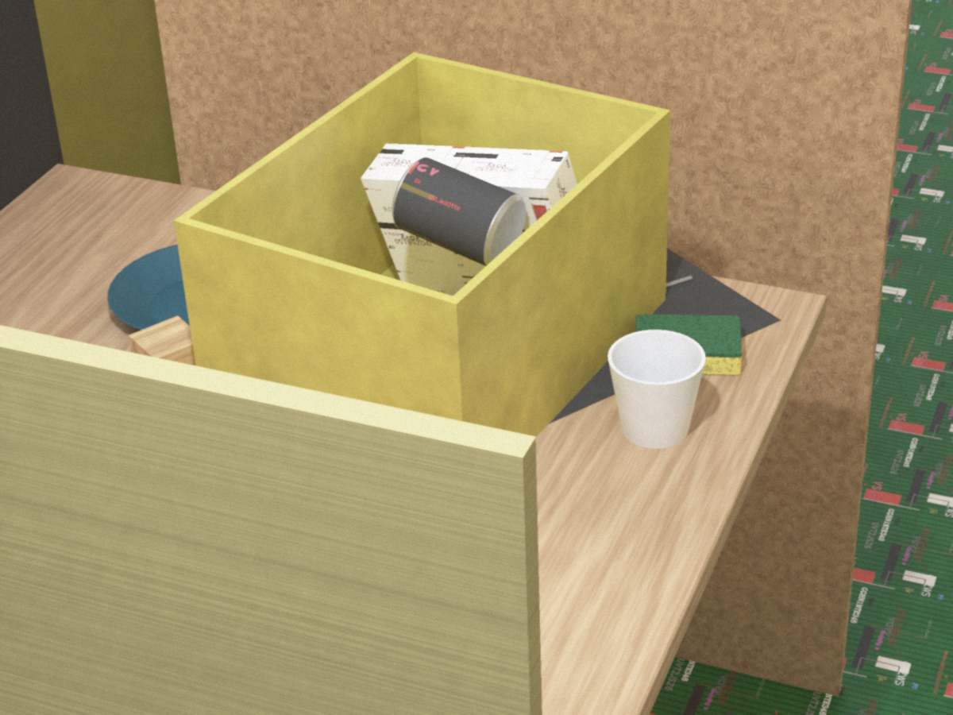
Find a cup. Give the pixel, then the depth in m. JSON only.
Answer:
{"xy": [653, 402], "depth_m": 1.671}

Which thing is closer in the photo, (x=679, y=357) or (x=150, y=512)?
(x=150, y=512)

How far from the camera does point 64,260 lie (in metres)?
2.04

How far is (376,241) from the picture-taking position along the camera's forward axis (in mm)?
1955

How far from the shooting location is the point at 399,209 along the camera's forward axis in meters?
1.74

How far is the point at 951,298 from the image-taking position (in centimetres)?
346.4

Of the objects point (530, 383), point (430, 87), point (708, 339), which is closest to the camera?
point (530, 383)

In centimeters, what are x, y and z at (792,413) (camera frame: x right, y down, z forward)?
(40.9, 7.3, 237.7)

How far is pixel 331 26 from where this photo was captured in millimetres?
2324

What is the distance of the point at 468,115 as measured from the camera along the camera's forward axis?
1.93m

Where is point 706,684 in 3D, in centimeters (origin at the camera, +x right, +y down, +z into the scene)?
(33.1, 47.1, 264.2)

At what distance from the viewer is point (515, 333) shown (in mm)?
1634

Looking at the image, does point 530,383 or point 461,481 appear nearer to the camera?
point 461,481

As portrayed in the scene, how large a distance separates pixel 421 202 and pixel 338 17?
66.6 centimetres

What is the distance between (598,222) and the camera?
1724 mm

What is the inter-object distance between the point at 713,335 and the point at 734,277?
1.634 feet

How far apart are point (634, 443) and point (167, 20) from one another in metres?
1.03

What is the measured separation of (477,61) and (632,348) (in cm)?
66.6
